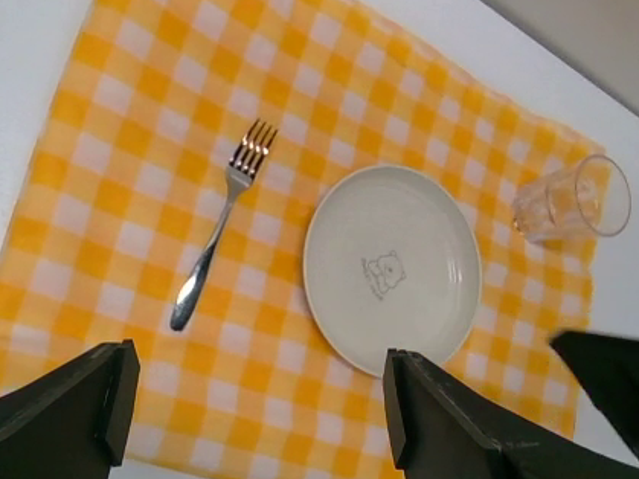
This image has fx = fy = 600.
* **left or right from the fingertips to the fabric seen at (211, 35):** Left
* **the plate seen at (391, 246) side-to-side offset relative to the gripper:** Right: 10.9 cm
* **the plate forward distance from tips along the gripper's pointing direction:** 31.7 cm
